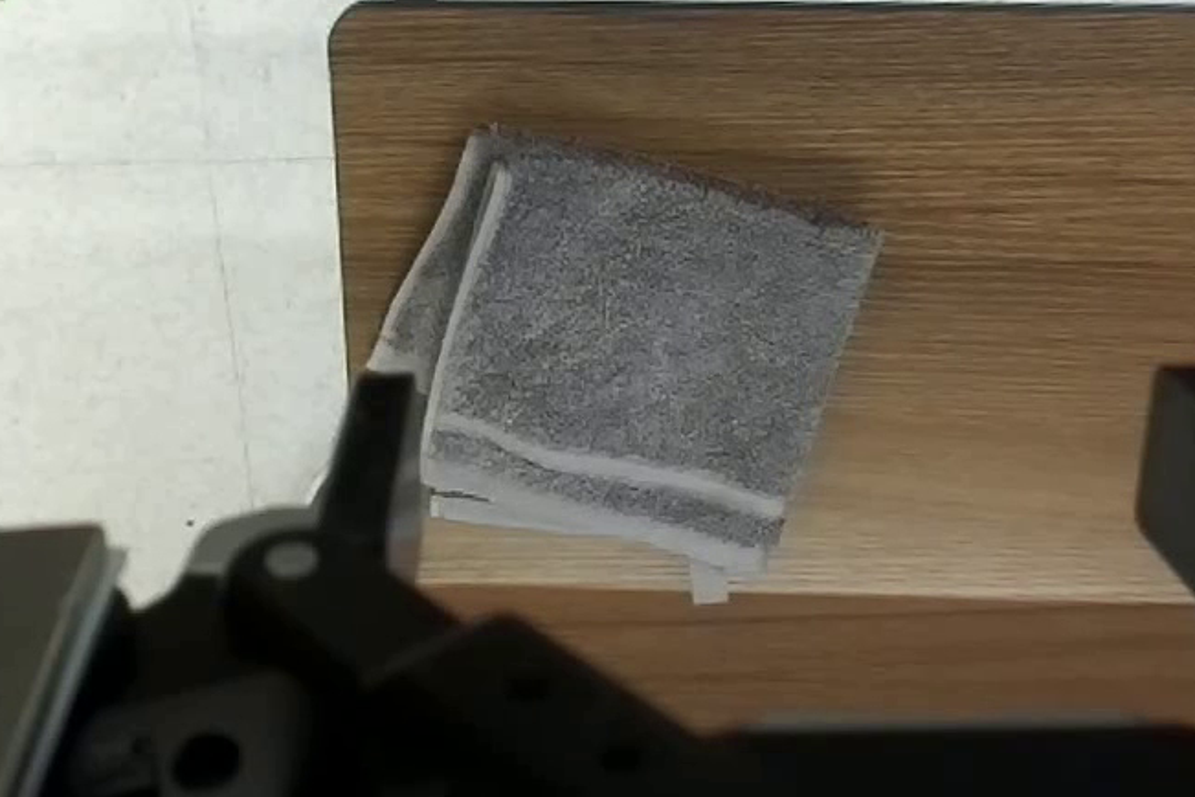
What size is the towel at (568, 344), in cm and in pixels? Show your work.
Real size ≈ 18.5 cm
Edges: (399, 294), (819, 420)
Size in the image = √((819 − 399)² + (420 − 294)²) = 438 px
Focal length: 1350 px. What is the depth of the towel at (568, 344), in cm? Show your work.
Distance = focal length × real size ÷ size in the image = 1350 × 18.5 ÷ 438 = 57.0 cm
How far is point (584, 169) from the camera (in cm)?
54.1
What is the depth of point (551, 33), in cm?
54.7
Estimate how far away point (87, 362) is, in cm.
143.7
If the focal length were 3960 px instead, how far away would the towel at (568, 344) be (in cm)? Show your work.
Distance = focal length × real size ÷ size in the image = 3960 × 18.5 ÷ 438 = 167.3 cm
